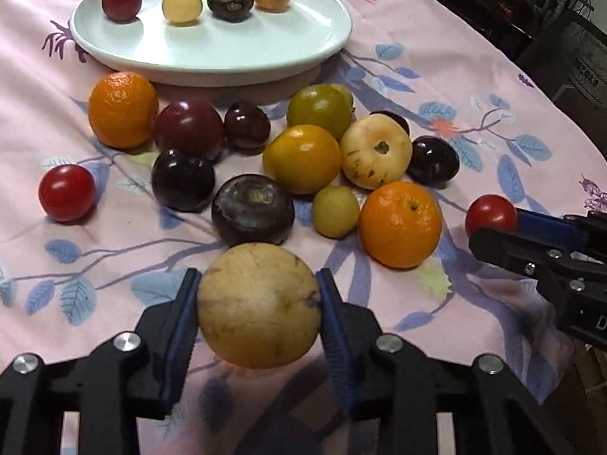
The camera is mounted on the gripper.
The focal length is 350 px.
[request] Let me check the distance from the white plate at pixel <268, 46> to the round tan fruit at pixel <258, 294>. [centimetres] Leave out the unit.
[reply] 24
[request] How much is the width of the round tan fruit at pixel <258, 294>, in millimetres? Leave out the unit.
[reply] 36
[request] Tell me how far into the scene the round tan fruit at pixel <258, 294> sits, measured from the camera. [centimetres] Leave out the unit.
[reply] 9
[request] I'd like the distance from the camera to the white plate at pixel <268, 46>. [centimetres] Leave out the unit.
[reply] 28
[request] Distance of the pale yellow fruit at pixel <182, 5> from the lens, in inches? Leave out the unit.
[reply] 11
